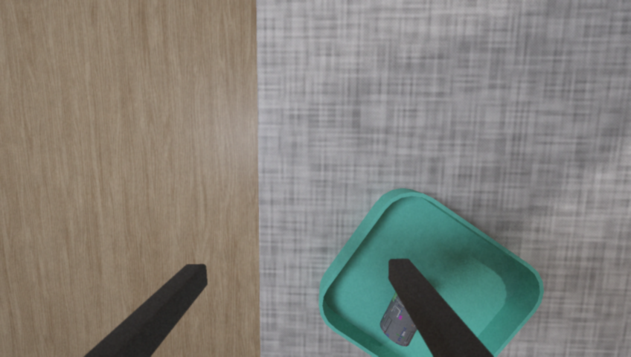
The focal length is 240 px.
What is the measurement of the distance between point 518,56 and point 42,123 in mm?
1667

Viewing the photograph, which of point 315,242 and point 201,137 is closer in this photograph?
point 315,242

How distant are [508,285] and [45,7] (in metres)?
1.783

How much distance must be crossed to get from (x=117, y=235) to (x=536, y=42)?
1498mm

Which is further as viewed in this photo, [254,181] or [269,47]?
[254,181]

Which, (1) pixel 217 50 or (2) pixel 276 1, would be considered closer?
(2) pixel 276 1

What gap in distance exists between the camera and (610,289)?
25.7cm

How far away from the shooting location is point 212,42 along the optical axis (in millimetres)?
1007

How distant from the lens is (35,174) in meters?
1.096

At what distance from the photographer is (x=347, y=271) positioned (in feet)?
0.864

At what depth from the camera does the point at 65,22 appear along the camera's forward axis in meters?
1.021

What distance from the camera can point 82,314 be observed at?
1160mm

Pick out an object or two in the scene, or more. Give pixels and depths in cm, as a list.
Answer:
- battery (397, 323): 23.6 cm
- tray (444, 261): 25.8 cm

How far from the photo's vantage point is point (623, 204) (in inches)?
9.76

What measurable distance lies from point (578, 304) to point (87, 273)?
166.8 cm

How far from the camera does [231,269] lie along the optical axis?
1.108 meters

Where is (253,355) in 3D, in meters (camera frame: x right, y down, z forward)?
(-0.301, 0.857, 1.149)

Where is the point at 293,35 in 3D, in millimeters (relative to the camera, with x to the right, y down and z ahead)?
(-23, -147, 243)
